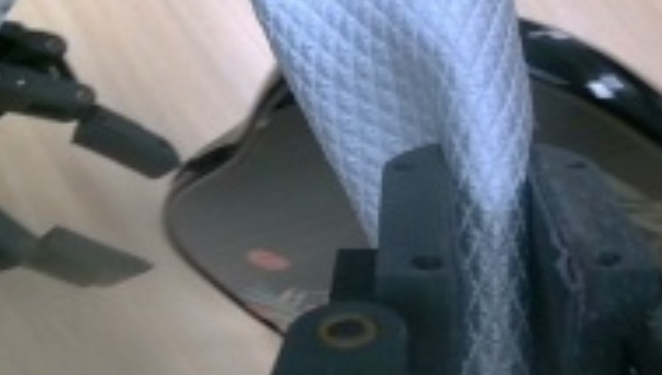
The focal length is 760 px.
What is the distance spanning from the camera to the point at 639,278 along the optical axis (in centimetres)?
7.2

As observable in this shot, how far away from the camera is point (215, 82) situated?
1.360 feet

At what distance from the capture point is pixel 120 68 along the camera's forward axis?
0.421 meters

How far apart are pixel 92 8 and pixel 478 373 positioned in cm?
39.2

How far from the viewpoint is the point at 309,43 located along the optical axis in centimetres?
10.7

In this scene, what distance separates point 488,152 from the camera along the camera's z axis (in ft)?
0.293

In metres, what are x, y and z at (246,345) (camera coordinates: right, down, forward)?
(-0.039, 0.075, 0.372)

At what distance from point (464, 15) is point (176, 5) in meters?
0.360

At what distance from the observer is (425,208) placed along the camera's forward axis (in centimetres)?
8.5

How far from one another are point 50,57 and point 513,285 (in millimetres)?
261

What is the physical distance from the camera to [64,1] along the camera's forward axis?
17.18 inches

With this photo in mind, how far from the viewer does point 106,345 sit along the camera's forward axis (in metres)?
0.378

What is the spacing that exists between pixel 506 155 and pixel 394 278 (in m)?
0.024

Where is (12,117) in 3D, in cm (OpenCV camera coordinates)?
(-16.5, -3.7, 41.7)

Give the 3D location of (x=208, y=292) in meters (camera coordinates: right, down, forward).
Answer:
(-0.058, 0.051, 0.381)

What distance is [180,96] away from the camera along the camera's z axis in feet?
1.357

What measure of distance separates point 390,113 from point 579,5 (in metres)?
0.349

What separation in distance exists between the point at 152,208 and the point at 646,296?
13.59 inches
